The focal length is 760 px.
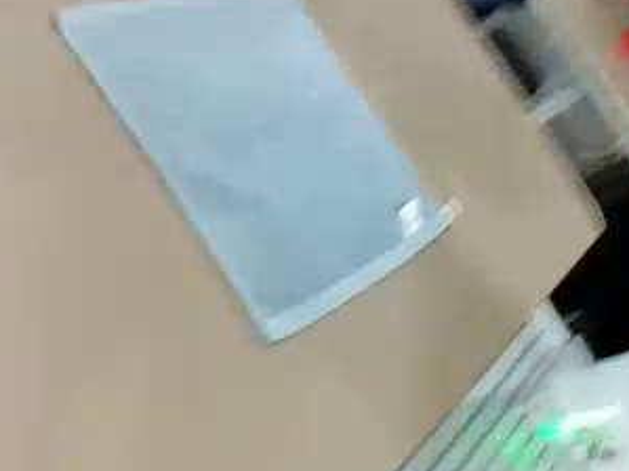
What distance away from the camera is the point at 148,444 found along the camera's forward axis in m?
0.494

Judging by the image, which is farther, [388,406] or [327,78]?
[327,78]

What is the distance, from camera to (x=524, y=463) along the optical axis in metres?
0.973

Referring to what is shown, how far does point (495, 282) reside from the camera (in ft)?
2.854

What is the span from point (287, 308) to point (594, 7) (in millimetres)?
2012

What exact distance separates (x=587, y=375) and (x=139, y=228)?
771 millimetres

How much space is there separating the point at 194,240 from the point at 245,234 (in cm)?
5.4

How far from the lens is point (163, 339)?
0.543 meters

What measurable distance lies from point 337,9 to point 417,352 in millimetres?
455

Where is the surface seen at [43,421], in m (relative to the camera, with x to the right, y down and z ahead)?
(-0.174, 0.114, 0.454)

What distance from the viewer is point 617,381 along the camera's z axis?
1.033 m

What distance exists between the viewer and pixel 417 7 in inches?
43.22

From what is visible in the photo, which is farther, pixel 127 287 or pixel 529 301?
pixel 529 301

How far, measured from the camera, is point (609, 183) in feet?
7.165

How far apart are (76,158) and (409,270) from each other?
358 millimetres

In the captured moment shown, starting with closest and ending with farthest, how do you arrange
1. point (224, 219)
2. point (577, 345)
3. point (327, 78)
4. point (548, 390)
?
point (224, 219) < point (327, 78) < point (548, 390) < point (577, 345)

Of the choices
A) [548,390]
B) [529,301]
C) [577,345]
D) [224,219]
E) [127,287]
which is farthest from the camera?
[577,345]

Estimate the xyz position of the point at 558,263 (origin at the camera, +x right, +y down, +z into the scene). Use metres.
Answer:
(0.331, 0.034, 1.004)

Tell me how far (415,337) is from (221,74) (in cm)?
31.4

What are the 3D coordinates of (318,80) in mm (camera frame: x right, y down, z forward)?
(4, -169, 826)

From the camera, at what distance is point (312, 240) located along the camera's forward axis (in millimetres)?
696

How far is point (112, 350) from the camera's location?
0.511 meters

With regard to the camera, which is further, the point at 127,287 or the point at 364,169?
the point at 364,169
